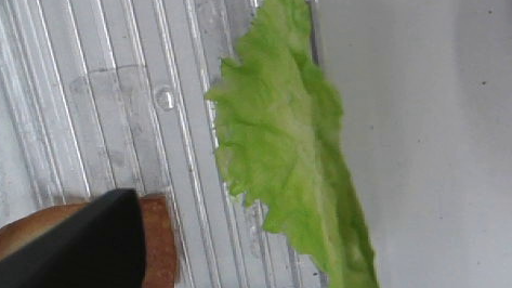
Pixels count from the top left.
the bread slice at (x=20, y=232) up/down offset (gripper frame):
Down 4.9 centimeters
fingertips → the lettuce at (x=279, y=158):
6.7 centimeters
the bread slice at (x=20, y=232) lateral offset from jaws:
Left 11.6 centimeters
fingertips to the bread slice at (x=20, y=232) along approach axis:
6.6 centimeters
